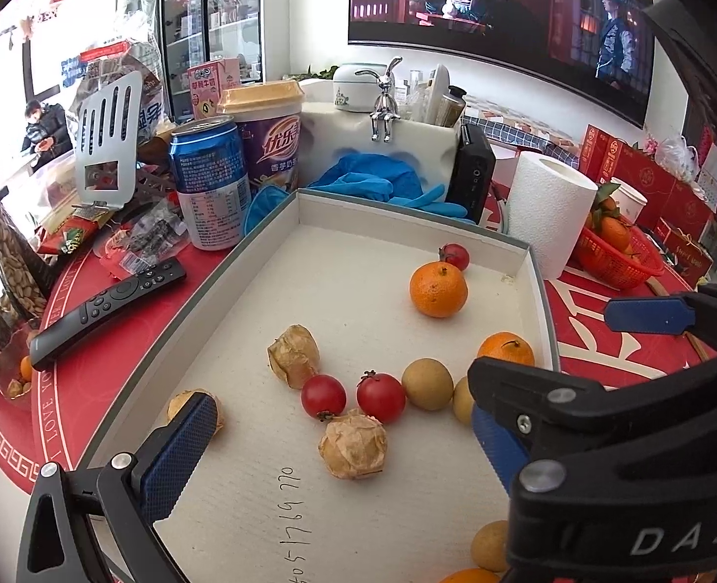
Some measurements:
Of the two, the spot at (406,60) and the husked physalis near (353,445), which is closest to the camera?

It looks like the husked physalis near (353,445) is nearer.

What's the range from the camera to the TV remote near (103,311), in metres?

I'd say 0.168 metres.

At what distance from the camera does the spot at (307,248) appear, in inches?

I'd estimate 9.7 inches.

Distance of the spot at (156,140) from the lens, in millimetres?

The camera is 262 millimetres from the spot at (156,140).

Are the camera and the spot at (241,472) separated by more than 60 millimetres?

yes

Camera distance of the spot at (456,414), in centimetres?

That's 13.9 centimetres.

